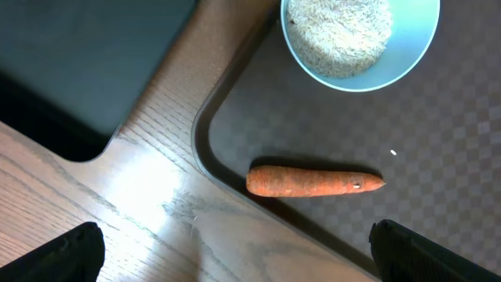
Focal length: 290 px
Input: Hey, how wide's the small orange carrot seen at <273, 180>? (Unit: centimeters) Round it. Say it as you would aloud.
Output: two centimetres
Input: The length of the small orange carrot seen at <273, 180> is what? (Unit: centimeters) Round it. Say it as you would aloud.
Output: thirteen centimetres
